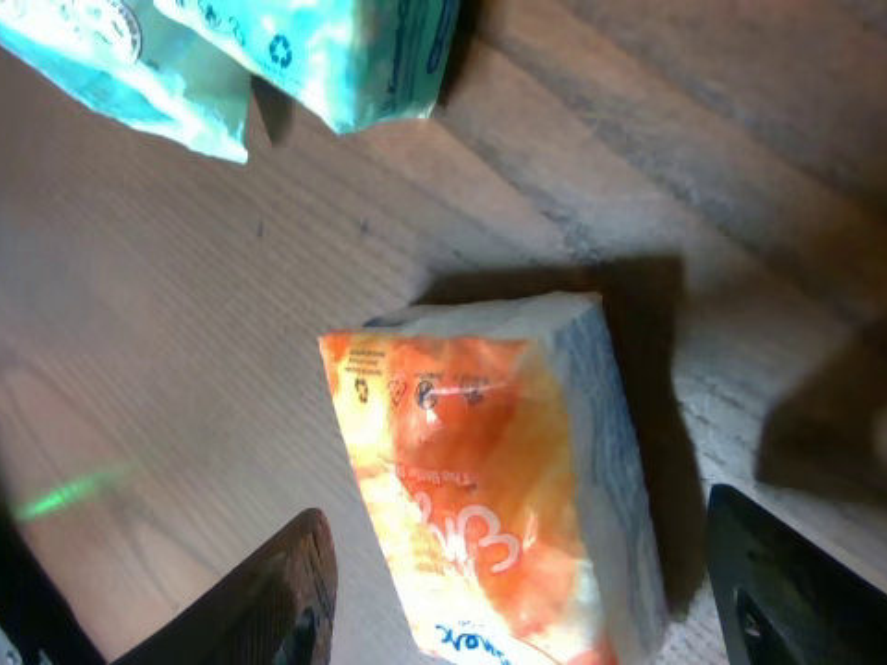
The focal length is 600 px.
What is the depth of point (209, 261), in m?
0.174
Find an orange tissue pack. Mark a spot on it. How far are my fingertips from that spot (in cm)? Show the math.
Where the fingertips would meet: at (501, 550), depth ≈ 9.5 cm
Orange tissue pack: at (477, 390), depth ≈ 9.2 cm
Forward = object depth - fingertip depth = 9.2 - 9.5 = -0.3 cm
Right of the fingertips ≈ -0.4 cm
Down from the fingertips ≈ -2.6 cm
Straight-line distance = √(forward² + right² + down²) = √((-0.3)² + (-0.4)² + (-2.6)²) = 2.6 cm
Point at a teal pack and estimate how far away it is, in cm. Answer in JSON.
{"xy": [350, 54], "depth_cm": 9.0}
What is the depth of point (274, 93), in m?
0.140
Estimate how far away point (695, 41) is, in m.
0.088
